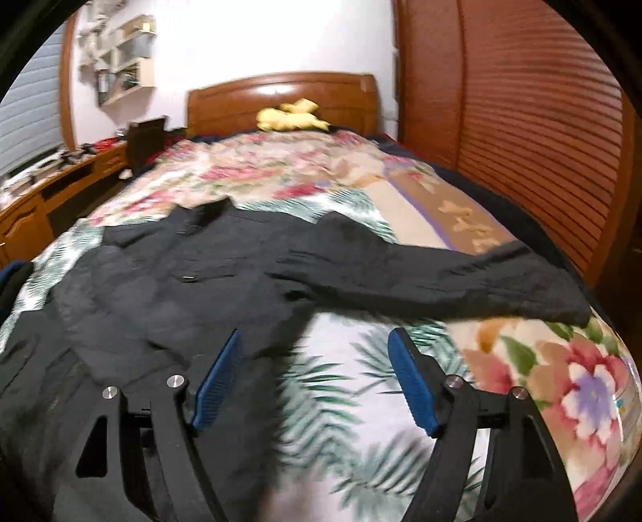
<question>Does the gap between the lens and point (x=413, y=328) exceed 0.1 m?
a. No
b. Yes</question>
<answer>b</answer>
